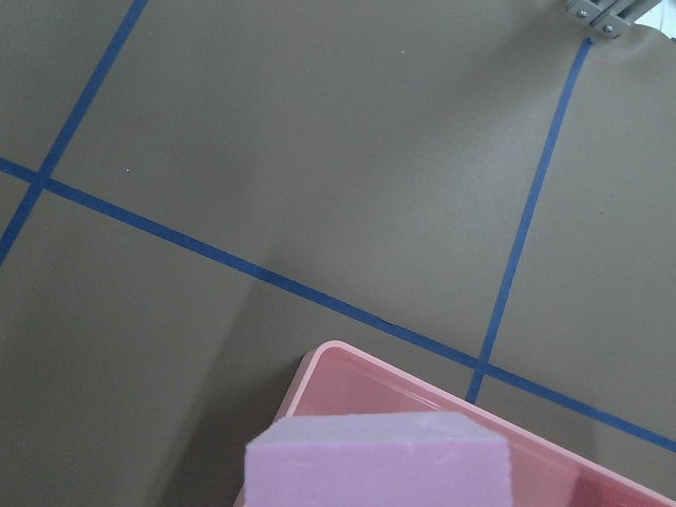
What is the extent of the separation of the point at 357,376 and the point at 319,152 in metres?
0.198

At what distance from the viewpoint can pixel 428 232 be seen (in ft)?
1.461

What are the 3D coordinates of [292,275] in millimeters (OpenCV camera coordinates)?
(-39, 17, 418)

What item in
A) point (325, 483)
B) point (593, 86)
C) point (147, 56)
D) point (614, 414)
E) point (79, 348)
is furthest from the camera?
point (593, 86)

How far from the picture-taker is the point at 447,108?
46.5cm

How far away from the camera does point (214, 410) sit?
39.1 centimetres

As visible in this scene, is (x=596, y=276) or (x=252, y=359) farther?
(x=596, y=276)

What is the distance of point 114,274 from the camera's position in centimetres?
39.1

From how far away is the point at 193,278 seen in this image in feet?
1.319

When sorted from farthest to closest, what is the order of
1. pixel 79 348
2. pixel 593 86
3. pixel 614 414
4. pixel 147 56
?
pixel 593 86, pixel 614 414, pixel 147 56, pixel 79 348

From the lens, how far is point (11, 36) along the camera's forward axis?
15.74 inches

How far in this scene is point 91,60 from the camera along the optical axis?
409 mm

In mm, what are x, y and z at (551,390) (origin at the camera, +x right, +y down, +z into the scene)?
(195, 123, 448)

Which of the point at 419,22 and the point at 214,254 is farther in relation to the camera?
the point at 419,22

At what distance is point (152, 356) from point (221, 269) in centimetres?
8.6

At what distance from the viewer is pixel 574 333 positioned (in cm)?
45.9

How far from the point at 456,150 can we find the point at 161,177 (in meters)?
0.267

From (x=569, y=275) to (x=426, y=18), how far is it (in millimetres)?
282

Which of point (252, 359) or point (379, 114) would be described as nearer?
point (252, 359)

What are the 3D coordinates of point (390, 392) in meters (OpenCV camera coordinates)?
(0.044, 0.116, 0.415)

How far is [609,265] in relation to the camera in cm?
47.6

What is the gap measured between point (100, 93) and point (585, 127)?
45.3cm

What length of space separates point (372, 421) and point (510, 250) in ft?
1.223
